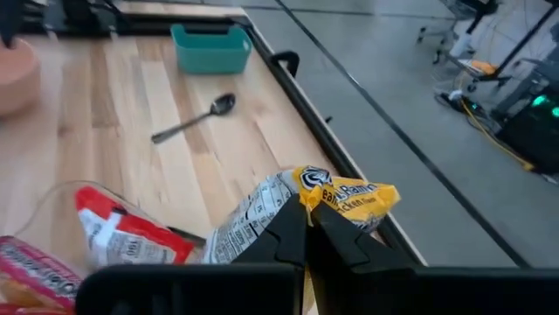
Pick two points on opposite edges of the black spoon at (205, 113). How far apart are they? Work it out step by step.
Real span ≈ 16.4 cm
Edges: (155, 143), (235, 97)
Apparent span = sqrt((235 - 155)^2 + (143 - 97)^2) = 92 px
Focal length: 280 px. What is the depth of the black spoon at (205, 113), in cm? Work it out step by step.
Distance = focal length * real span / apparent span = 280 * 16.4 / 92 = 49.9 cm
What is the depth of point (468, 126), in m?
2.42
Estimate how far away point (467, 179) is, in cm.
193.0
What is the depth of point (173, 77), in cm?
56.3
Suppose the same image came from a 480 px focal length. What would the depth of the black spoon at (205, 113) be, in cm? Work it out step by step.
Distance = focal length * real span / apparent span = 480 * 16.4 / 92 = 85.6 cm
